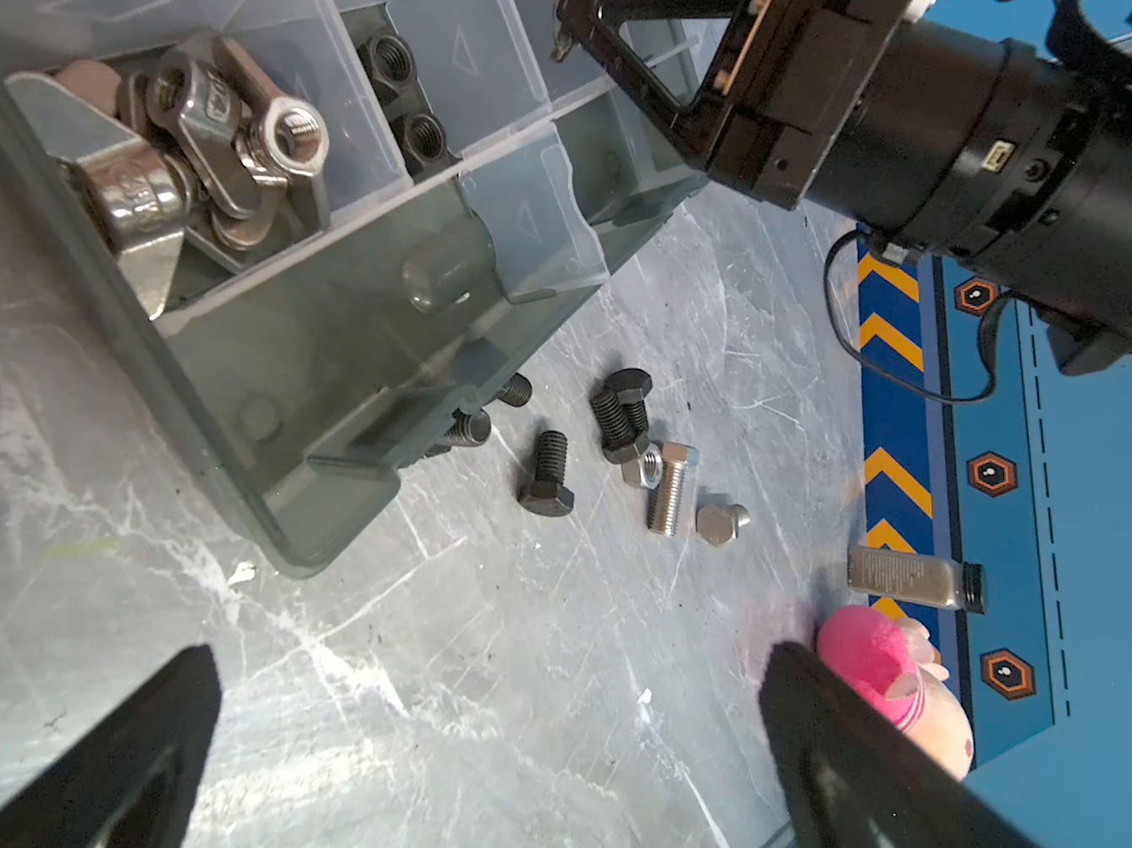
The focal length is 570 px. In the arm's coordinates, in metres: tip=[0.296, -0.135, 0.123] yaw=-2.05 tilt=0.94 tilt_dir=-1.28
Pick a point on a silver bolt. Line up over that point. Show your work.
Silver bolt: pixel (680, 456)
Spot straight below the gripper: (229, 569)
Error right in the image ≈ 0.242 m
Error up in the image ≈ 0.026 m
Image right, in the arm's axes = (cos(yaw), sin(yaw)) = (cos(-2.05), sin(-2.05)) = (-0.461, -0.887)
Image up, in the arm's axes = (-sin(yaw), cos(yaw)) = (0.887, -0.461)
Move = error right × image right + error up × image up = 0.242 × (-0.461, -0.887) + 0.026 × (0.887, -0.461) = (-0.089, -0.227) m
New position = tip + move = (0.296, -0.135) + (-0.089, -0.227) = (0.207, -0.362) m
Length of the move = √((-0.089)² + (-0.227)²) = 0.244 m
Lined up before moving (within 0.02 m)? 0.244 ≥ 0.02, so no
